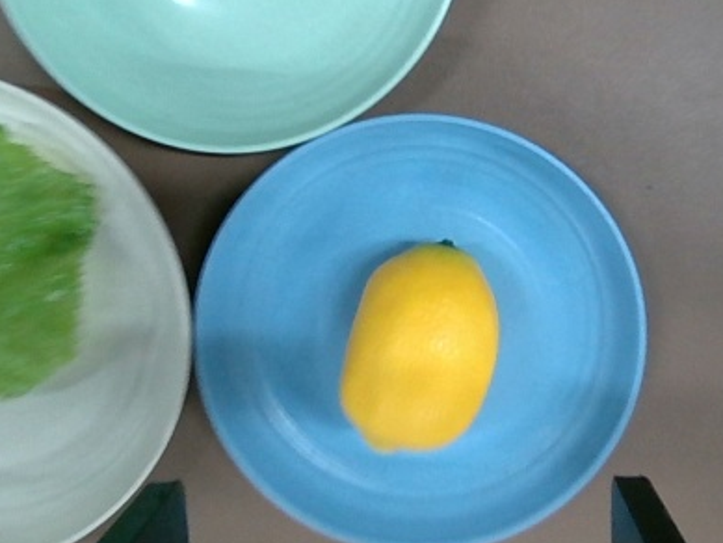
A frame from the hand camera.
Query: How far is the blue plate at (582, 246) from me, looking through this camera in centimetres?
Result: 31.0 cm, roughly.
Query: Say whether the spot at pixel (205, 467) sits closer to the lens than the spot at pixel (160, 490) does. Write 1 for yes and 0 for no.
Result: 0
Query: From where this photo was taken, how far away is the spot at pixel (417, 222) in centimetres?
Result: About 32.6 cm from the camera.
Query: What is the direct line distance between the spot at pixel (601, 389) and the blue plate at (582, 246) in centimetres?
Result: About 6.6 cm apart.
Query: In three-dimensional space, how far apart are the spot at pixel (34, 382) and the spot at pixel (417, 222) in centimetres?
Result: Best guess: 18.2 cm.
